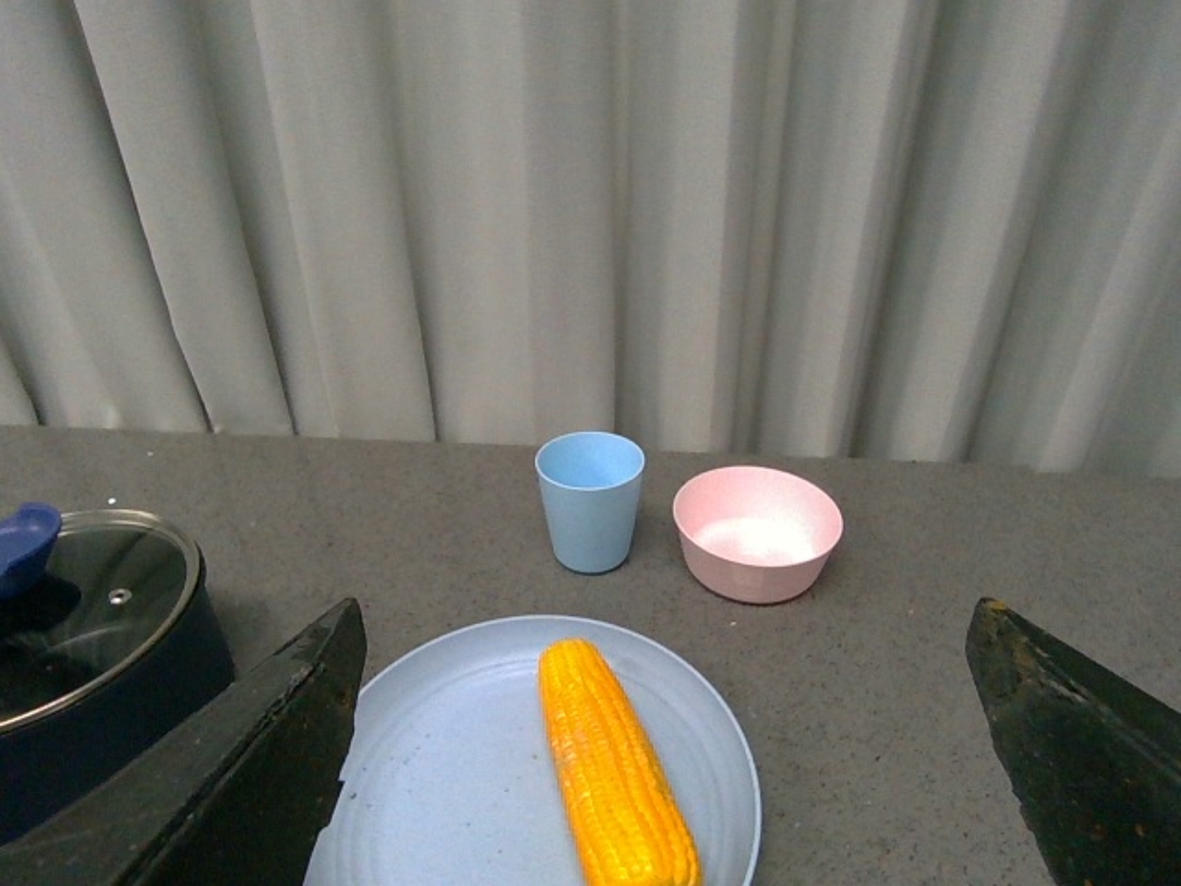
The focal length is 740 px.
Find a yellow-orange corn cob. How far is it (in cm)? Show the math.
Position in the image: (613, 765)
Opposite edges: (559, 784), (657, 755)
Apparent span = sqrt((657 - 559)^2 + (784 - 755)^2) = 102 px
Actual span: about 4.9 cm
Distance = focal length * actual span / apparent span = 740 * 4.9 / 102 = 35.5 cm
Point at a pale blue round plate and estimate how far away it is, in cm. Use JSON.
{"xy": [445, 757], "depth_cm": 40.1}
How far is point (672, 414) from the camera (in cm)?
69.8
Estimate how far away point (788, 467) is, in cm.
67.7
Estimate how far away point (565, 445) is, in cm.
54.9
